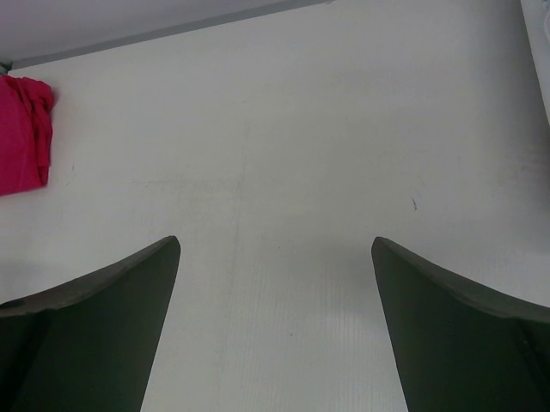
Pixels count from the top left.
Work out which of the spot at <45, 270> and the spot at <92, 305> is closer to the camera. Return JSON. Answer: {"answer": "spot at <92, 305>"}
How much farther off is the spot at <216, 364> than the spot at <113, 338>, in cm? Return JSON. Answer: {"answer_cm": 31.4}
Depth to the spot at <285, 110>, please. [cm] Return JSON. Answer: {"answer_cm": 45.3}
Check whether the distance from the camera to the spot at <221, 54> exceeds 20 centimetres. Return JSON. Answer: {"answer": true}
Tell me how far it is between the spot at <294, 212> and the spot at <45, 270>. [cm] Return JSON. Answer: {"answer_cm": 43.2}
Tell me how far into the scene the spot at <294, 212> sits, measured from the camera. [cm] Return JSON. Answer: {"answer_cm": 41.6}
